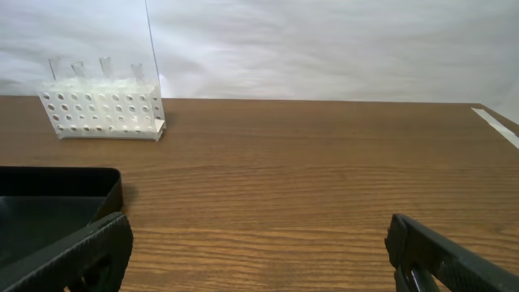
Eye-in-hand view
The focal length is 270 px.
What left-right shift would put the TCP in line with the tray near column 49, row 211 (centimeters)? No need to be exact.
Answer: That's 26 centimeters to the left.
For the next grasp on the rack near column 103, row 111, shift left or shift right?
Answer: Left!
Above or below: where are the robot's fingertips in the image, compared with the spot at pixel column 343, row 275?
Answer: The robot's fingertips appear above the spot at pixel column 343, row 275 in the image.
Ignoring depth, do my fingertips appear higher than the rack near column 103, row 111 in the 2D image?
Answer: No.
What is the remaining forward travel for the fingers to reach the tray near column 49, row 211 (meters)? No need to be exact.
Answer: 0.14 meters from the fingertips.
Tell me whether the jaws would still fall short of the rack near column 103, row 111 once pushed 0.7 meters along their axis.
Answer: No
